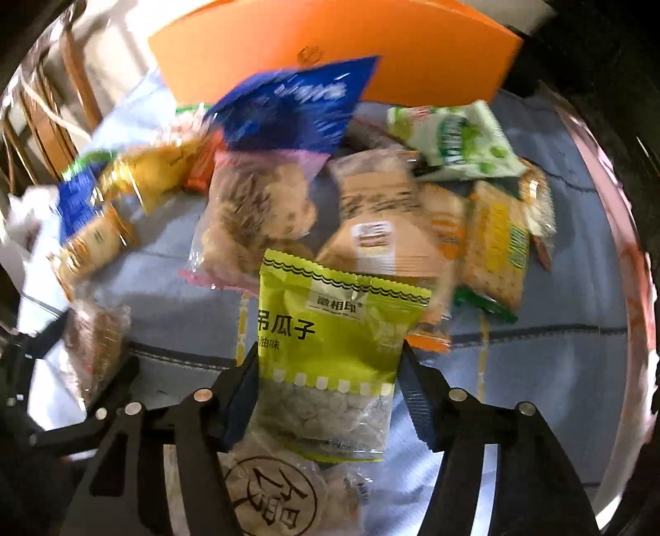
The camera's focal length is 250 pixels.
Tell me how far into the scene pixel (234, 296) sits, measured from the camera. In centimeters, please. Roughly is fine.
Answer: It's roughly 15 cm from the lens.
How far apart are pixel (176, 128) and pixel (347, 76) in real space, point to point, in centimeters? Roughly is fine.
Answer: I get 19 cm.
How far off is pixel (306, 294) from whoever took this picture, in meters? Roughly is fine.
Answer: I'd estimate 0.10 m.
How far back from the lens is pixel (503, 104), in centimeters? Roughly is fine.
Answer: Close to 22 cm.
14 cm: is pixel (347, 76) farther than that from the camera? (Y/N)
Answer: N
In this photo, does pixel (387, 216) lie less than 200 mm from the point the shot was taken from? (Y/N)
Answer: Y
